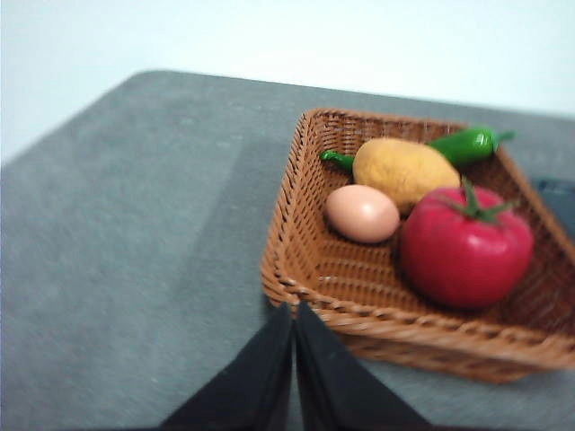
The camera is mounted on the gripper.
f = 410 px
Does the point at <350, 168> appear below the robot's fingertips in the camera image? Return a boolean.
False

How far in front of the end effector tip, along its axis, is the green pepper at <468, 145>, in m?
0.273

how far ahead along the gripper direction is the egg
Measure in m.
0.186

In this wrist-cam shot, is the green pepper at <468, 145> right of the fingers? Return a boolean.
True

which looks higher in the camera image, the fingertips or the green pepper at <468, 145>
The green pepper at <468, 145>

